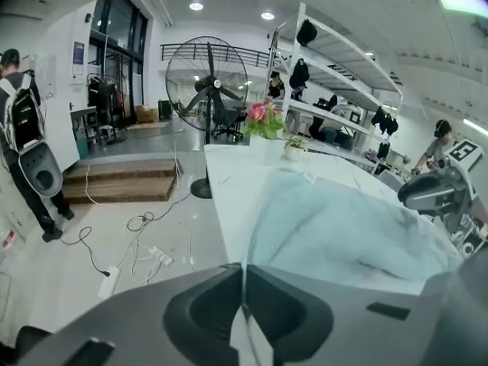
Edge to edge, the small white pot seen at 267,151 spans 7.7 centimeters.
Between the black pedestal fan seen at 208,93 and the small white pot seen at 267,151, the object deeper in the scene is the black pedestal fan.
